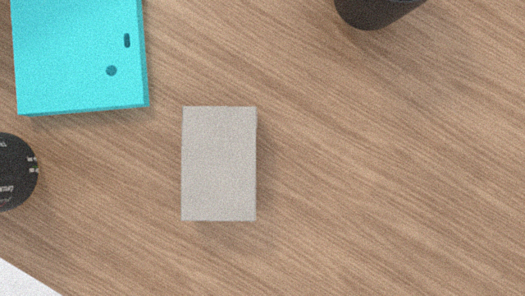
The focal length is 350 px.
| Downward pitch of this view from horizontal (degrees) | 88 |
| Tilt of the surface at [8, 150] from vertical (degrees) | 0 |
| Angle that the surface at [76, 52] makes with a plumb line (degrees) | 90 |
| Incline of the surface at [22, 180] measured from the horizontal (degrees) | 90 |
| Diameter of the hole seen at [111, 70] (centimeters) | 1 |
